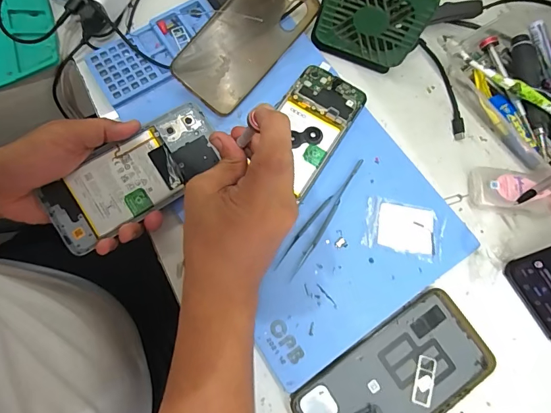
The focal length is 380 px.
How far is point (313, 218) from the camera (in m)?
0.357
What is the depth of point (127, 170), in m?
0.349
